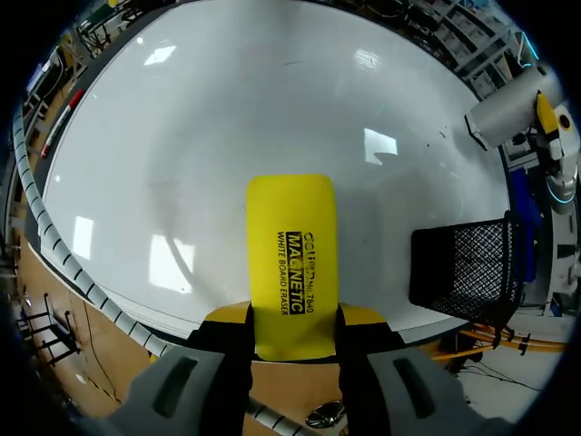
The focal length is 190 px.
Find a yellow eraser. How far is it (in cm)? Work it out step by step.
Position in the image: (291, 211)
Opposite edges: (249, 269), (336, 266)
Span in the image = sqrt((336 - 249)^2 + (269 - 266)^2) = 87 px
True span: about 4.2 cm
Distance from the camera = focal length * true span / span in the image = 190 * 4.2 / 87 = 9.2 cm
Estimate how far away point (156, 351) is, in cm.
10.9
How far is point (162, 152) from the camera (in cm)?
12.4
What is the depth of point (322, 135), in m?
0.149
